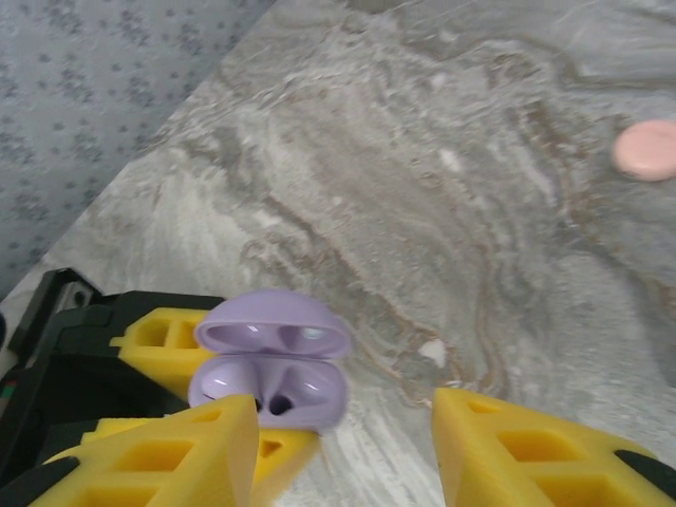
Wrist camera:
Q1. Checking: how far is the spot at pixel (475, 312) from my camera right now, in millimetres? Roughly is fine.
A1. 309

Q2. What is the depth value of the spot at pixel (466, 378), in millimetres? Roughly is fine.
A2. 290

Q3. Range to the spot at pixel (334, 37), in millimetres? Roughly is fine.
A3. 544

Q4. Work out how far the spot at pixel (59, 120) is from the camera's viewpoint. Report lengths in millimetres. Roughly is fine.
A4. 560

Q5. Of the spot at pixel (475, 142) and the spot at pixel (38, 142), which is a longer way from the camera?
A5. spot at pixel (38, 142)

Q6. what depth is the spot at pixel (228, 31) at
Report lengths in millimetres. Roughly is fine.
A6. 670

